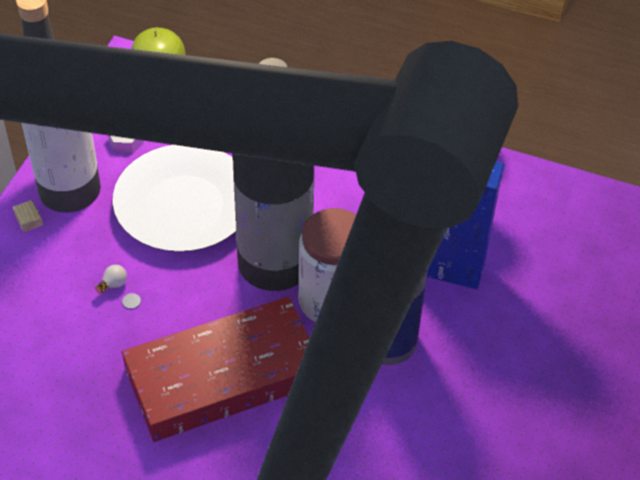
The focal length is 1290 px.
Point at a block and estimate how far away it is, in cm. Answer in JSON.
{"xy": [28, 216], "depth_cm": 153.3}
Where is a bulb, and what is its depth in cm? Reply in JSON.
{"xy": [112, 278], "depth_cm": 147.2}
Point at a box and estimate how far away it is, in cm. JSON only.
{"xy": [216, 368], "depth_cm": 138.2}
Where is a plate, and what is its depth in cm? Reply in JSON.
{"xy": [177, 198], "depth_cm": 157.1}
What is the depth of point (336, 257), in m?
1.36
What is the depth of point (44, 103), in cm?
73.4
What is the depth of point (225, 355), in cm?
139.3
